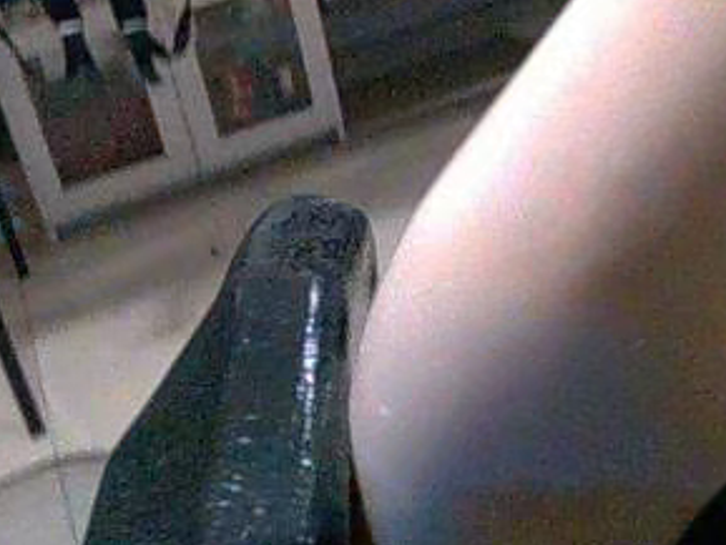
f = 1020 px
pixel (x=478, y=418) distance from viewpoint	2.3 inches
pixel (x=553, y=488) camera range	2.4 inches
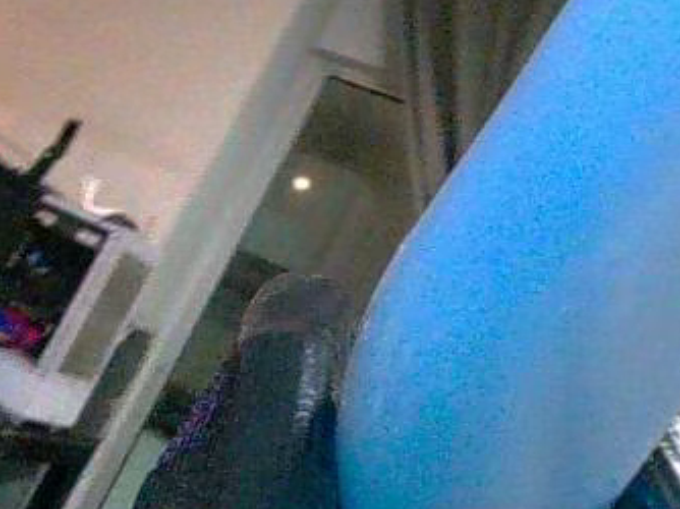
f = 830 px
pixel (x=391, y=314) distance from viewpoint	2.5 inches
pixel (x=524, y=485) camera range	2.4 inches
